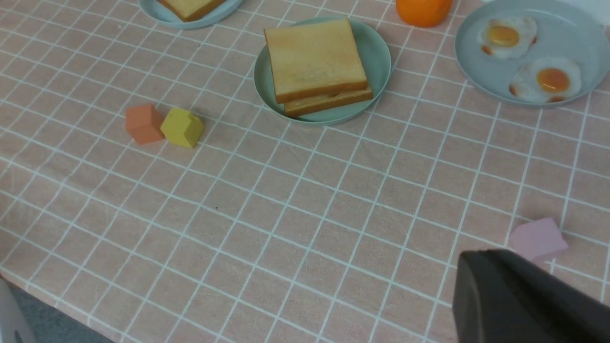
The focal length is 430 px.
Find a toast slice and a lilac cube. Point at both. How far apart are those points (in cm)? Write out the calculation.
Toast slice: at (316, 63), depth: about 54.9 cm
Lilac cube: at (539, 243), depth: about 42.2 cm
Gap in the image plane: about 30.0 cm
Depth gap = 54.9 - 42.2 = 12.7 cm
Total distance = sqrt(gap in the image plane^2 + depth gap^2) = sqrt(30.0^2 + 12.7^2) = 32.6 cm
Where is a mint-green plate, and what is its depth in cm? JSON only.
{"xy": [373, 50], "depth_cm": 60.2}
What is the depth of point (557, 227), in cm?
42.7
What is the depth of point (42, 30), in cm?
72.0
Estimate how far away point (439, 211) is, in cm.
48.8
